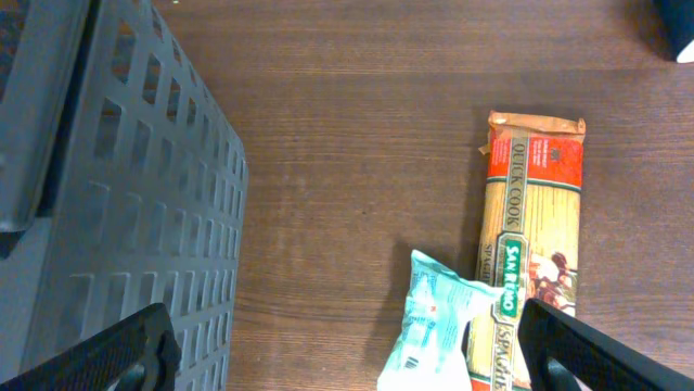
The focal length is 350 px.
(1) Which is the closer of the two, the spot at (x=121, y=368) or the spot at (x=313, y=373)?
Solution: spot at (x=121, y=368)
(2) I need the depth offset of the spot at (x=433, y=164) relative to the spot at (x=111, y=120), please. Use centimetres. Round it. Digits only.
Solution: 22
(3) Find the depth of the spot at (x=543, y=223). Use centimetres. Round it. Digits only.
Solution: 32
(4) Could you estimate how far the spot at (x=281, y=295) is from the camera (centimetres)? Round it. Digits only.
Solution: 36
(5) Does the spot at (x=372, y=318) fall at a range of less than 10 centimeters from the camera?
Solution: no
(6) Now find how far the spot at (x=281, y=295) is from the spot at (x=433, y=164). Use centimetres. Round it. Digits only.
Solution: 21
